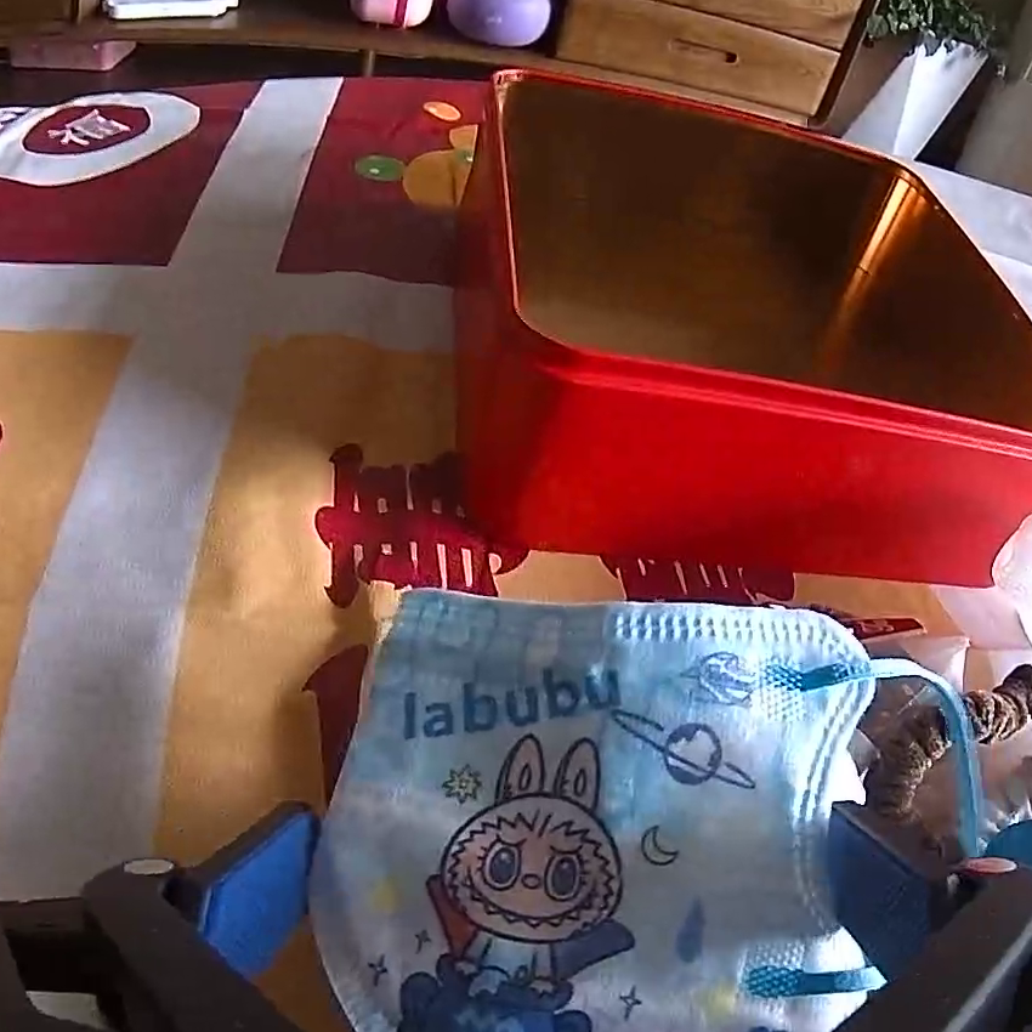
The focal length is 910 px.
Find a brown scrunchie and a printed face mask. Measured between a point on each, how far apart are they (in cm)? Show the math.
Brown scrunchie: pixel (1027, 696), depth ≈ 19.9 cm
Printed face mask: pixel (568, 860), depth ≈ 13.8 cm
Gap across the image ≈ 11.2 cm
Depth gap = 19.9 − 13.8 = 6.1 cm
Distance = √(gap across the image² + depth gap²) = √(11.2² + 6.1²) = 12.8 cm
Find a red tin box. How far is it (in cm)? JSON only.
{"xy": [731, 339], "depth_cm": 33.4}
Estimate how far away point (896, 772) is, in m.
0.185
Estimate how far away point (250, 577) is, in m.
0.203
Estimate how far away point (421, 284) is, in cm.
29.2
